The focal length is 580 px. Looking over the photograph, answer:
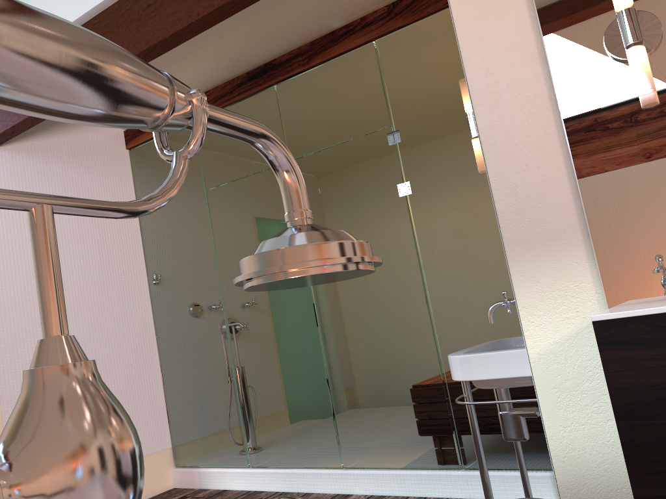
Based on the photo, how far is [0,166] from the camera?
3.33 metres

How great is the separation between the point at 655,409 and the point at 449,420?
179cm

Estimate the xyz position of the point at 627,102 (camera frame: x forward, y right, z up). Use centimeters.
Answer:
(146, 75, 43)

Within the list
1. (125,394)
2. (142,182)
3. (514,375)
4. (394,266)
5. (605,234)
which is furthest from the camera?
(142,182)

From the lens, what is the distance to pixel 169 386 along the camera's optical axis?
12.8 feet

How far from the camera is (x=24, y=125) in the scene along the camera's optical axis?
308 cm

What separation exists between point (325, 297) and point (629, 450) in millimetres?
2182

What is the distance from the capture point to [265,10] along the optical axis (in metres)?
2.94

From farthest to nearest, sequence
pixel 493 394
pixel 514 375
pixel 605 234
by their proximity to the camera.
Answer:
1. pixel 493 394
2. pixel 514 375
3. pixel 605 234

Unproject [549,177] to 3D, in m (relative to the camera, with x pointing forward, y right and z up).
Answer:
(1.57, 0.59, 0.26)

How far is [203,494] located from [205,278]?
53.4 inches

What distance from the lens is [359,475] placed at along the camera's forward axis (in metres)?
3.11

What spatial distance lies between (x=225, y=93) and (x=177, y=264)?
1.15 meters

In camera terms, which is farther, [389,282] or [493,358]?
[389,282]

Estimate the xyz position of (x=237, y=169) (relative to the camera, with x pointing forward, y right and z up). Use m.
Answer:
(3.58, -0.59, 0.64)

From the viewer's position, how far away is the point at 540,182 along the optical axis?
159 cm

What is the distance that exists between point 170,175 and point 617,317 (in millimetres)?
1118

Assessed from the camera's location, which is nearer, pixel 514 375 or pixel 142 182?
pixel 514 375

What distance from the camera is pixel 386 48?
3054 millimetres

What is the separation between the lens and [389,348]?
3.00m

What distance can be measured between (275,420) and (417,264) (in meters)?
1.31

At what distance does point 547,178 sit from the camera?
158 cm

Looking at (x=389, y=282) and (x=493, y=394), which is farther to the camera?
(x=389, y=282)
